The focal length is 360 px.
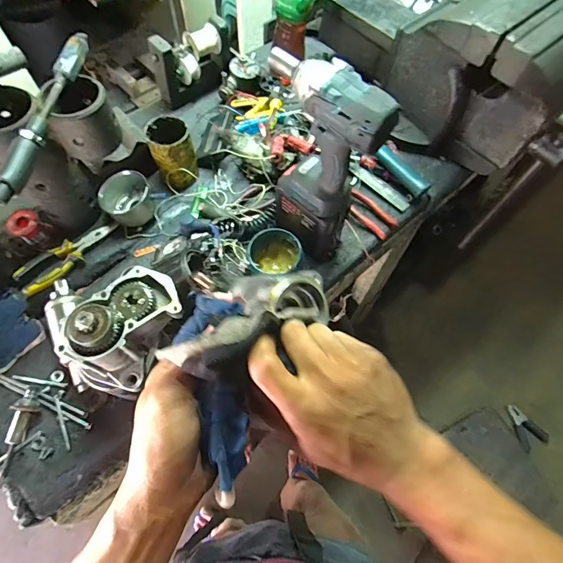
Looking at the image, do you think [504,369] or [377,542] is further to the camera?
[504,369]

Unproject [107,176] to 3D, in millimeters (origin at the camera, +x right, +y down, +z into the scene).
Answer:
(-313, -189, 648)

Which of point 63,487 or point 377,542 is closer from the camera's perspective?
point 63,487

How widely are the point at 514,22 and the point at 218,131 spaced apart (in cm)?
51.2

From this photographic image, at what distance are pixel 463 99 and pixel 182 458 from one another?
29.72 inches

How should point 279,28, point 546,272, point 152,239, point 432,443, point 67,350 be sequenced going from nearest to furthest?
point 432,443, point 67,350, point 152,239, point 279,28, point 546,272

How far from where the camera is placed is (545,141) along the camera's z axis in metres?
0.663

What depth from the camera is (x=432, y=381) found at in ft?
4.859

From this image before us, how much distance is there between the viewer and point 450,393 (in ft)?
4.749

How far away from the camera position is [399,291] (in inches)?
60.89

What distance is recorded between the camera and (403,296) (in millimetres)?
1543

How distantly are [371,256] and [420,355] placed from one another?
0.960 m

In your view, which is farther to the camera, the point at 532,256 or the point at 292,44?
the point at 532,256

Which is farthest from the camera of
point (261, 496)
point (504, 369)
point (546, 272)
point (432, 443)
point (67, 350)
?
point (546, 272)

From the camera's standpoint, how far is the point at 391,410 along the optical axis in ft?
0.838

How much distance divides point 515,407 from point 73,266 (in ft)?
5.151

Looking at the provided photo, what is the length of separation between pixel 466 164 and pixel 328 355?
68.3 cm

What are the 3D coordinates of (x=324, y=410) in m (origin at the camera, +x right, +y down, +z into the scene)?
(0.029, 0.086, 0.240)

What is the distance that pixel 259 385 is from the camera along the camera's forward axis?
242 millimetres

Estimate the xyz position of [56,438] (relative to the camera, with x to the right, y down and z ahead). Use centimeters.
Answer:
(-33.1, 23.2, 53.5)

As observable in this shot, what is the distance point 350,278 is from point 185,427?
513mm

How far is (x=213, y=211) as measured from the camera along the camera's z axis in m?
0.641

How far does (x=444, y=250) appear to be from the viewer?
149.4cm
